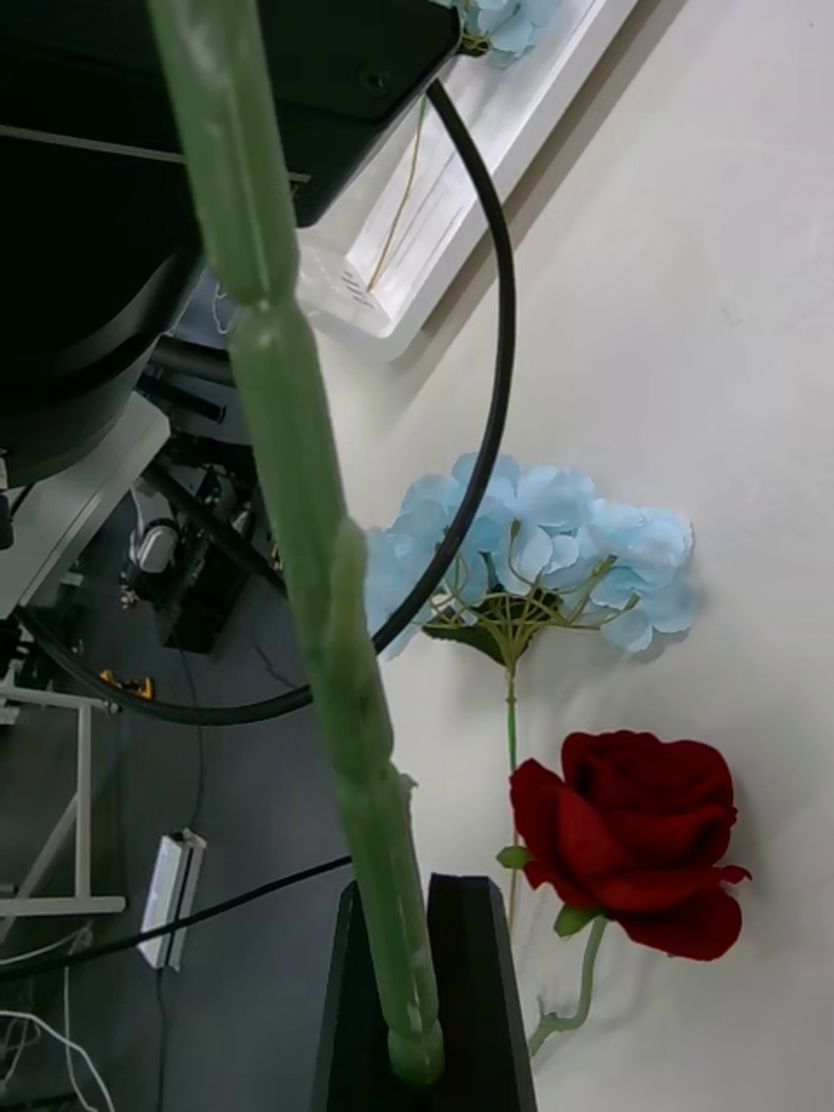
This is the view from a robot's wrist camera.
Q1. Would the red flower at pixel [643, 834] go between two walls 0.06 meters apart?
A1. No.

